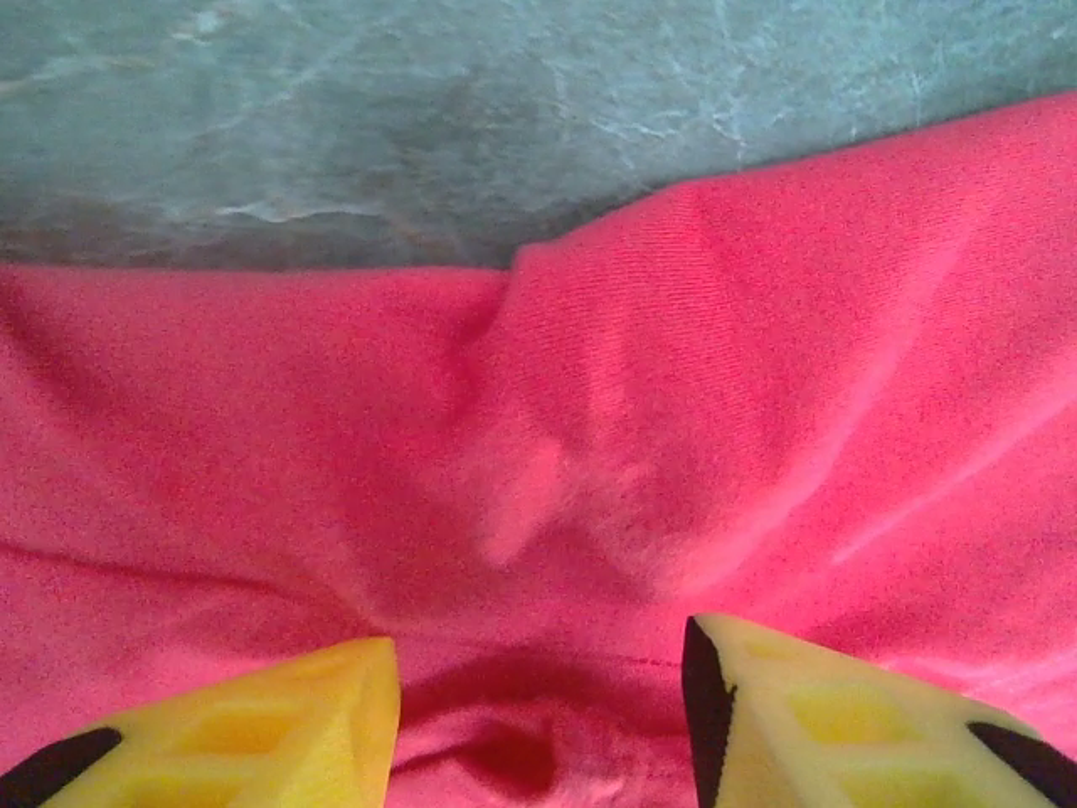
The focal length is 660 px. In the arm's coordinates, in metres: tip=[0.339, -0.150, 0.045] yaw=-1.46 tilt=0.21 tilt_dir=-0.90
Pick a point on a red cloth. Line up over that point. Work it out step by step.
Red cloth: at (771, 396)
Spot straight below the gripper: (521, 584)
Error right in the picture ≈ 0.040 m
Error up in the picture ≈ 0.030 m
Picture right, in the arm's axes = (cos(yaw), sin(yaw)) = (cos(-1.46), sin(-1.46)) = (0.111, -0.994)
Picture up, in the arm's axes = (-sin(yaw), cos(yaw)) = (0.994, 0.111)
Move = error right · picture right + error up · picture up = 0.040 · (0.111, -0.994) + 0.030 · (0.994, 0.111) = (0.034, -0.036) m
New position = tip + move = (0.339, -0.150) + (0.034, -0.036) = (0.373, -0.186) m
Length of the move = √(0.034² + (-0.036)²) = 0.050 m
Already lined up (within 0.02 m)? 0.050 ≥ 0.02, so no
